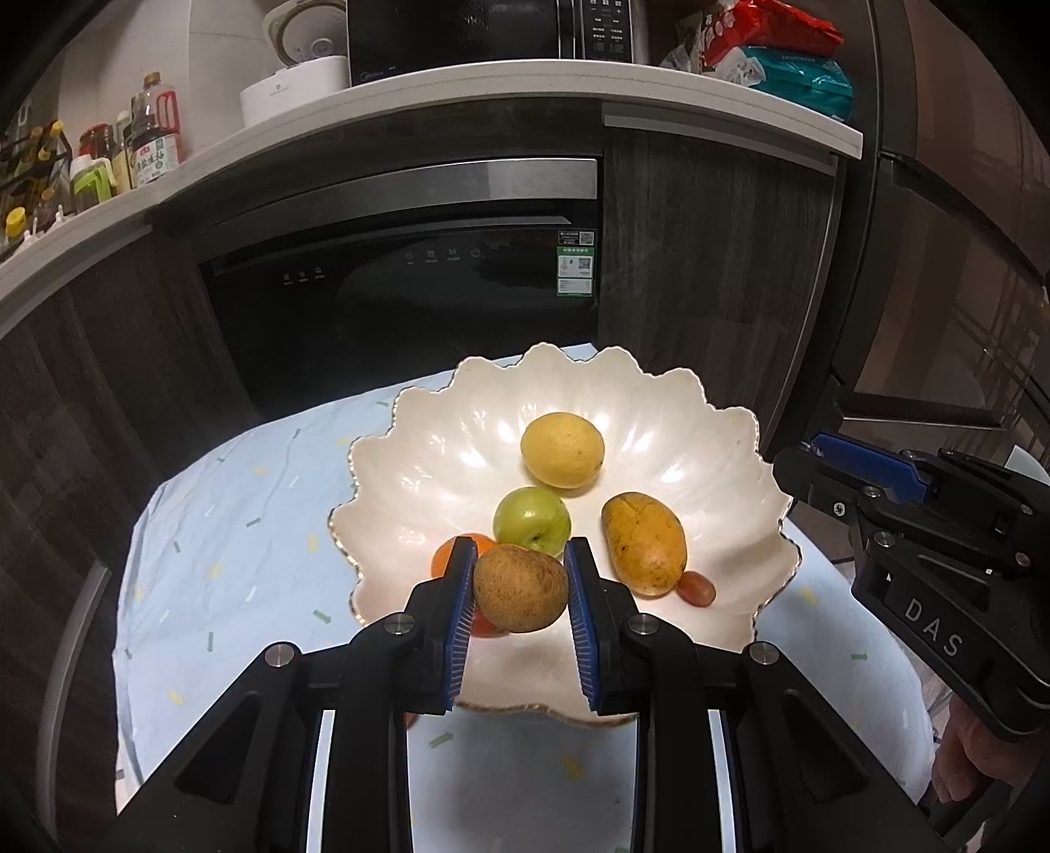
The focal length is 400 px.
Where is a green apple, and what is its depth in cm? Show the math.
Pixel: (532, 519)
Edges: (497, 509), (571, 529)
Span in pixels = sqrt((571 - 497)^2 + (529 - 509)^2) = 77 px
Real span: about 4.6 cm
Distance from the camera = focal length * real span / span in pixels = 400 * 4.6 / 77 = 23.9 cm
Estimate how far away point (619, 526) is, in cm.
23.8
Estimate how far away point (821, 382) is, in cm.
46.7
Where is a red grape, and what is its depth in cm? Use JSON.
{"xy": [696, 589], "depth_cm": 21.0}
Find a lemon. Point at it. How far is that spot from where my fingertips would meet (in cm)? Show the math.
Where the fingertips would meet: pixel (519, 550), depth: about 13.1 cm
Lemon: pixel (563, 450), depth: about 26.7 cm
Ahead = object depth - fingertip depth = 26.7 - 13.1 = 13.6 cm
Right of the fingertips: about 2.9 cm
Down from the fingertips: about -3.2 cm
Straight-line distance = sqrt(ahead^2 + right^2 + down^2) = sqrt(13.6^2 + 2.9^2 + (-3.2)^2) = 14.3 cm
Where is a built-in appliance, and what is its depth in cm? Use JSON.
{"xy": [420, 289], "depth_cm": 47.7}
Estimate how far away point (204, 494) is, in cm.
30.5
